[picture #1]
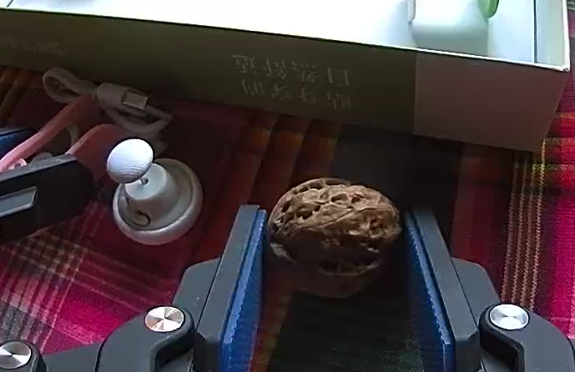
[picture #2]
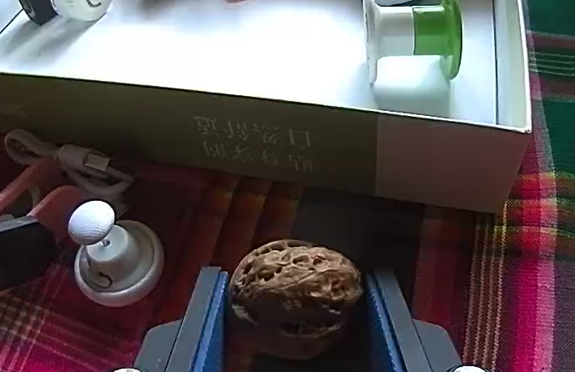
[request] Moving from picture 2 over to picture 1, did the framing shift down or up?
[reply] Down
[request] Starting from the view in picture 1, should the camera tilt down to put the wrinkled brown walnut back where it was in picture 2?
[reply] No
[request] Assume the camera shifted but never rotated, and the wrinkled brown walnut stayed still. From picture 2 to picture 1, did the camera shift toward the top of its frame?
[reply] No
